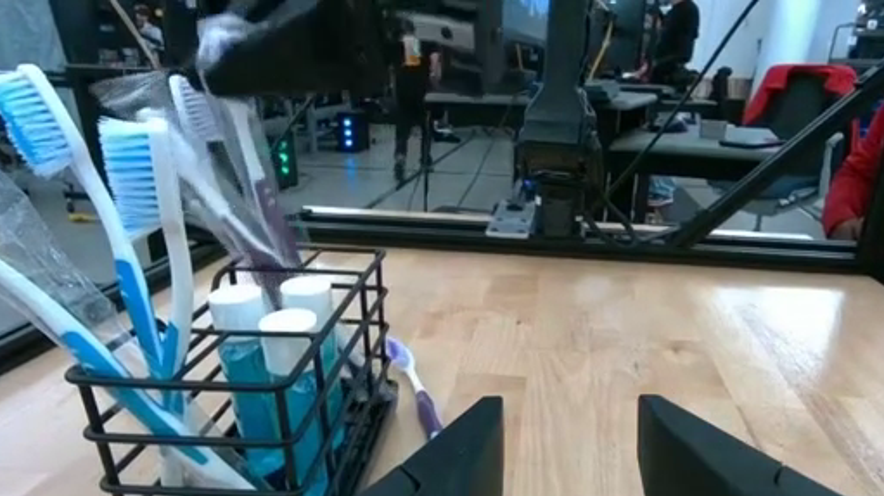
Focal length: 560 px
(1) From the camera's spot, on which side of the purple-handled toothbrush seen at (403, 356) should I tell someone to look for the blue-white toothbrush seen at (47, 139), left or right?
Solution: left
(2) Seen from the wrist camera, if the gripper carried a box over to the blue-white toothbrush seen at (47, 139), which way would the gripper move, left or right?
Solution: left
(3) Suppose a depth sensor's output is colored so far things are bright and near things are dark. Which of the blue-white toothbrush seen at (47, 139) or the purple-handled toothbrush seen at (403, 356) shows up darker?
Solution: the blue-white toothbrush
